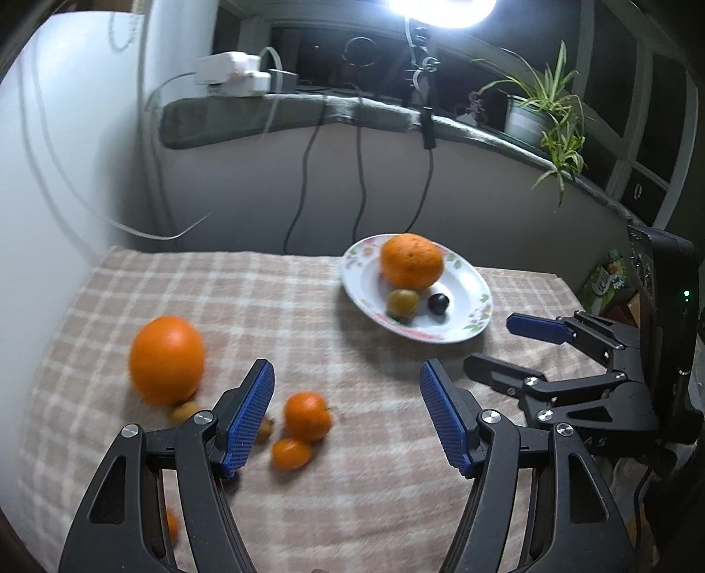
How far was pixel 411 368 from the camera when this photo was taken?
243mm

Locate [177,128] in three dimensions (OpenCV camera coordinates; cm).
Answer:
(-27.5, -26.6, 31.4)

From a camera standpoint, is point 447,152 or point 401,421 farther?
point 447,152

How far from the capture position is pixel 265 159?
381 millimetres

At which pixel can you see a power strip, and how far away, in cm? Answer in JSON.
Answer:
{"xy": [231, 74], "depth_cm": 26.0}

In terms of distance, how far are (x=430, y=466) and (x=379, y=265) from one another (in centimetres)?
23.0

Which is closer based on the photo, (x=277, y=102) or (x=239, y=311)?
(x=239, y=311)

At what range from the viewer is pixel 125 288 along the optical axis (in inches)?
9.95

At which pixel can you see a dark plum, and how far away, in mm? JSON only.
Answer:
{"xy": [439, 303], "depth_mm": 283}

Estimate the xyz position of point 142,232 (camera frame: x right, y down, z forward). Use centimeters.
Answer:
(-38.6, -11.4, 39.2)

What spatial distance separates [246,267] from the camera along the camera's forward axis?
1.010ft

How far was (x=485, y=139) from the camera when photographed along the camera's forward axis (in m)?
0.37

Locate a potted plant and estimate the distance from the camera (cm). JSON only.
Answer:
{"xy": [542, 115], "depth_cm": 35.4}

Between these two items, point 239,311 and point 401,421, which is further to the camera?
point 239,311

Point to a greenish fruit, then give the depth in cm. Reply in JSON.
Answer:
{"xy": [402, 301], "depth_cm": 26.4}

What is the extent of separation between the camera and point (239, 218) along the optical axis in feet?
1.47

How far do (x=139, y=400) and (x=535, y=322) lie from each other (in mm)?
333

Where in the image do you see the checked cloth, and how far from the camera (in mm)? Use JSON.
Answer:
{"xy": [308, 308], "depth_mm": 280}

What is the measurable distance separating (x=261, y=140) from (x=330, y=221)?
184 millimetres

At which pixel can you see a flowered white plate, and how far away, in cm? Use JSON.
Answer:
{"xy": [471, 290], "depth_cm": 30.5}

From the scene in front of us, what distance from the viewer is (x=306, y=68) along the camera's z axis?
0.82 metres

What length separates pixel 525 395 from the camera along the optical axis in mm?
110

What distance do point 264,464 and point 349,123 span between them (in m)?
0.42
